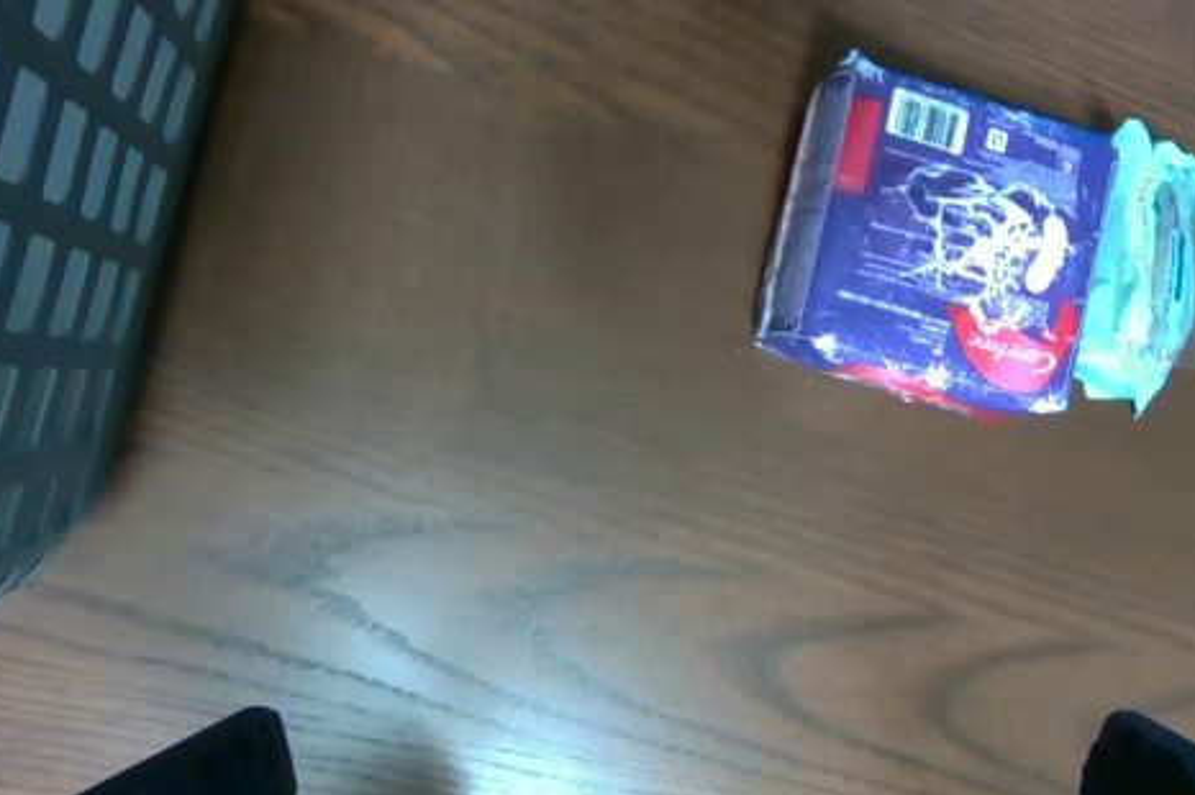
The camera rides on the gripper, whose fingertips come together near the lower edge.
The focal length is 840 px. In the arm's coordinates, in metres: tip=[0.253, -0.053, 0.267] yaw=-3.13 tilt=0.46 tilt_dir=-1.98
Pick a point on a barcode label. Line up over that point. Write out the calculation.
Barcode label: pixel (929, 126)
Going straight down, the gripper lands at: (555, 515)
Offset right in the image ≈ 0.142 m
Offset up in the image ≈ 0.158 m
Image right, in the arm's axes = (cos(yaw), sin(yaw)) = (cos(-3.13), sin(-3.13)) = (-1.000, -0.012)
Image up, in the arm's axes = (-sin(yaw), cos(yaw)) = (0.012, -1.000)
Move = offset right * image right + offset up * image up = 0.142 * (-1.000, -0.012) + 0.158 * (0.012, -1.000) = (-0.140, -0.160) m
New position = tip + move = (0.253, -0.053) + (-0.140, -0.160) = (0.113, -0.213) m
Distance to move = sqrt((-0.140)^2 + (-0.160)^2) = 0.213 m
Lined up before moving (within 0.02 m)? 0.213 >= 0.02, so no
